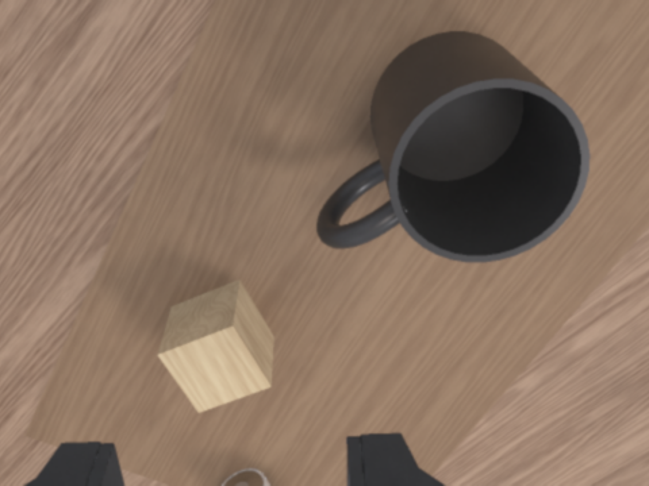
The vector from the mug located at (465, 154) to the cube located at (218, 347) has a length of 0.148 metres.
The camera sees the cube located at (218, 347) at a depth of 0.321 metres.
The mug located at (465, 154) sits 0.317 metres from the camera.
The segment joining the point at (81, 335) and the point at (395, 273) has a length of 0.173 metres.
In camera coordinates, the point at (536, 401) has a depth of 0.400 metres.
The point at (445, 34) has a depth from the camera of 0.290 metres.
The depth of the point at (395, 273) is 0.352 metres.
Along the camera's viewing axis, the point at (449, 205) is 0.299 metres out.
